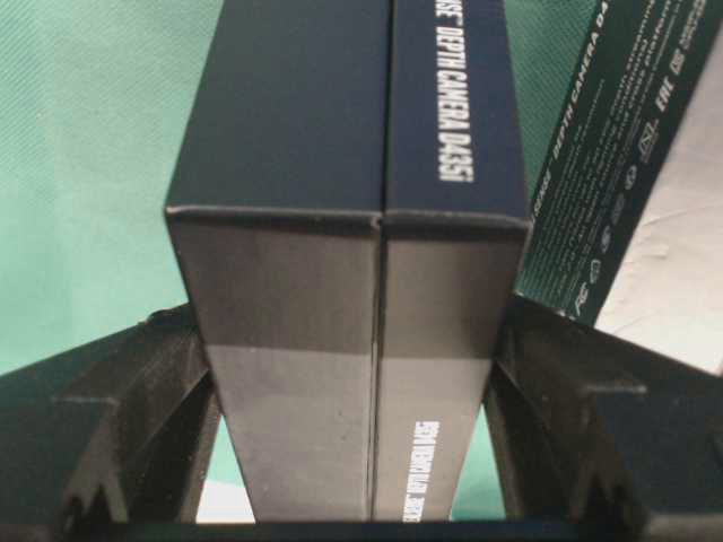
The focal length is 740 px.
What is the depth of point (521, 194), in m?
0.096
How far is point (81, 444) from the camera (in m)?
0.084
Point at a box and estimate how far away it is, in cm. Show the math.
Pixel: (275, 203)
Opposite edges: (178, 255), (378, 263)
Span in pixels = sqrt((378 - 178)^2 + (263 - 255)^2) = 200 px
Physical span: about 2.7 cm
Depth = focal length * physical span / span in pixels = 740 * 2.7 / 200 = 10.0 cm
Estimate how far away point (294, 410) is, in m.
0.126
